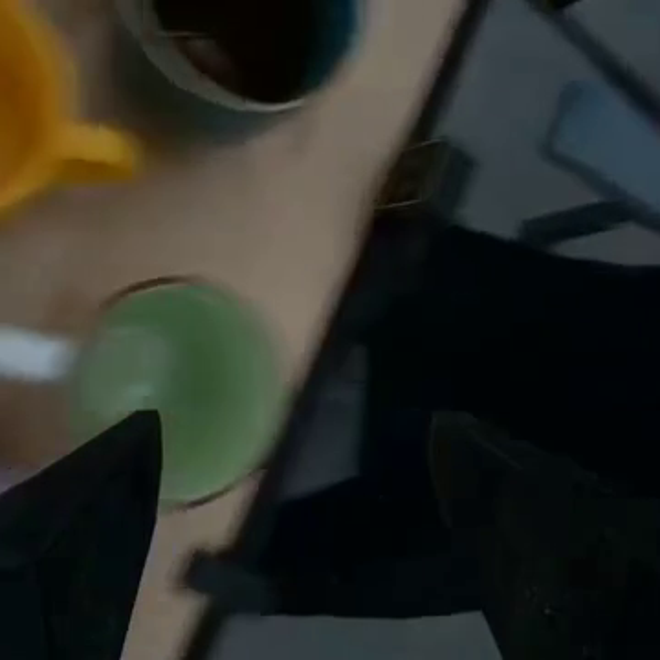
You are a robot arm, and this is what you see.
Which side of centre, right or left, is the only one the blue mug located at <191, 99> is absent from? right
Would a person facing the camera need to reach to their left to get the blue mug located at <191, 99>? no
